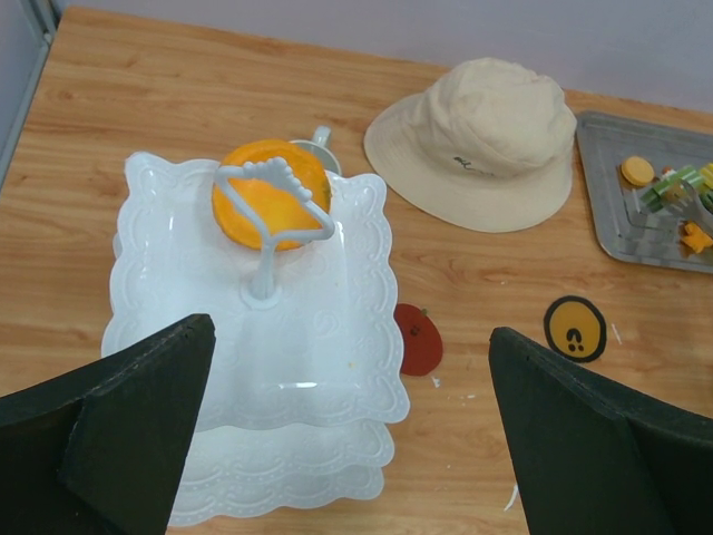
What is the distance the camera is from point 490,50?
0.703m

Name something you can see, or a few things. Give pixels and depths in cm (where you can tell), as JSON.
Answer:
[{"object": "round orange pastry", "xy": [262, 212]}, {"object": "white three-tier stand", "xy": [195, 279], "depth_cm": 24.7}]

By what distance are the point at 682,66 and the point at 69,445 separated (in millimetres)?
914

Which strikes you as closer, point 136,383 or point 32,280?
point 136,383

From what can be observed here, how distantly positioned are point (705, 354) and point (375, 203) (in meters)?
0.565

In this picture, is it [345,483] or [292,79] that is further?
[292,79]

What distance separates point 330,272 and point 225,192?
9.9 cm

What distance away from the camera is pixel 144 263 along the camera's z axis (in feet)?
0.788

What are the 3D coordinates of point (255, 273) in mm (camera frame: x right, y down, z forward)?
(-50, 3, 238)

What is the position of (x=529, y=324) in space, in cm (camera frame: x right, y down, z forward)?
(20.8, 6.9, 57.7)

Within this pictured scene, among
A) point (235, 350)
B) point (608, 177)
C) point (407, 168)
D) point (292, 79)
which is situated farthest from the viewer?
point (608, 177)

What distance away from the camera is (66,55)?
0.598 m

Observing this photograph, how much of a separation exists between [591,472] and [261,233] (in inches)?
5.85

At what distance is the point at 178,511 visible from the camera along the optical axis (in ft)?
1.335

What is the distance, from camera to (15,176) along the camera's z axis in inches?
20.50

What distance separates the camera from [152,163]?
0.258 metres

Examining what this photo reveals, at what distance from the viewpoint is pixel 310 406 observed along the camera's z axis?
235 mm

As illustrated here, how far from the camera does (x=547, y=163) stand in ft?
1.872
